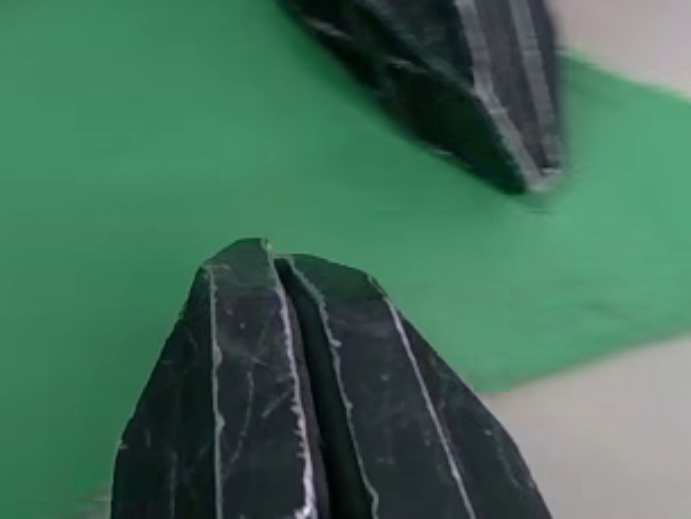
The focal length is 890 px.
Query: Please estimate how far the spot at <615, 234> lies from the spot at <205, 168>. (in meters) Round it.
Result: Around 0.06 m, point to point.
Query: Give me the range from the camera to the spot at <80, 103>. (in meters) Round it.
Result: Estimated at 0.13 m.
Query: Distance of the spot at <587, 302> from the lens? (in meters) Round it.
Result: Its depth is about 0.12 m.
Query: Find the real distance, not the image one, between the spot at <413, 273> and the spot at <587, 302>. (in meters) Round it.
Result: 0.02 m
Query: The spot at <205, 168> is how far from the camera? (in meters) Round it.
Result: The spot at <205, 168> sits about 0.12 m away.
Query: How far does the camera sit from the spot at <615, 234>? (in meters) Round it.
Result: Approximately 0.13 m.
Query: What's the camera's distance to the spot at <596, 200>? (in meters) Round it.
Result: Close to 0.13 m.
